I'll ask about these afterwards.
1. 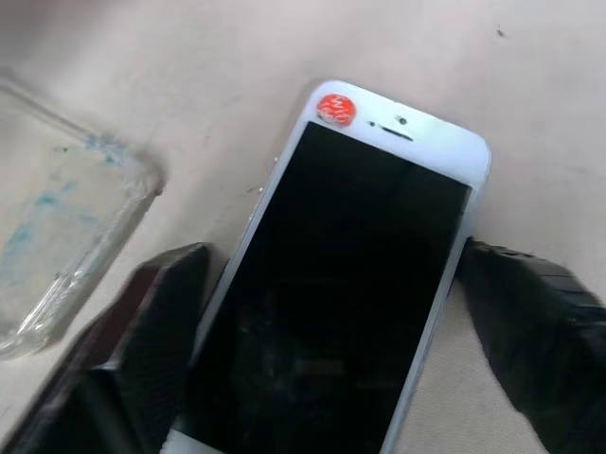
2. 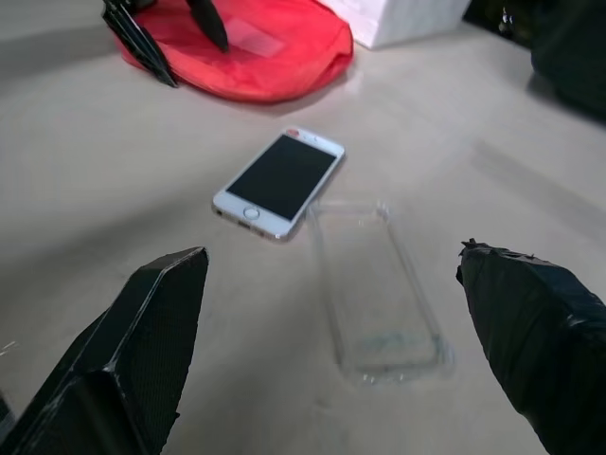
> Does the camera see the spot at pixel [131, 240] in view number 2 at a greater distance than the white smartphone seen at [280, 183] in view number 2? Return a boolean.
false
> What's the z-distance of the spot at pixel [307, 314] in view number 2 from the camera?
It's about 20.2 centimetres away.
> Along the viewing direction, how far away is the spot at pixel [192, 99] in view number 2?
Somewhere near 32.6 centimetres.
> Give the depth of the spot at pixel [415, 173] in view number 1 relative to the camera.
Its depth is about 10.2 centimetres.
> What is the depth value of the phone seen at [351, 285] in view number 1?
Depth: 9.1 centimetres.
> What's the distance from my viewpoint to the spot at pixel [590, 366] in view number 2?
About 5.9 centimetres from the camera.
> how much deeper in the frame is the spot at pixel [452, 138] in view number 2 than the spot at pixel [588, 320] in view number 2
It's 30.6 centimetres deeper.
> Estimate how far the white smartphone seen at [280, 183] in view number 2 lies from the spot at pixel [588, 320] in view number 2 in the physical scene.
Approximately 21.7 centimetres.
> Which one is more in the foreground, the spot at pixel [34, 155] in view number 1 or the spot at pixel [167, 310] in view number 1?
the spot at pixel [167, 310] in view number 1
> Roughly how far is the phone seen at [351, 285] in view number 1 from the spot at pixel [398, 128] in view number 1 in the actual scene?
~4.7 centimetres
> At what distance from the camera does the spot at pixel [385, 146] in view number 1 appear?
Estimated at 10.4 centimetres.
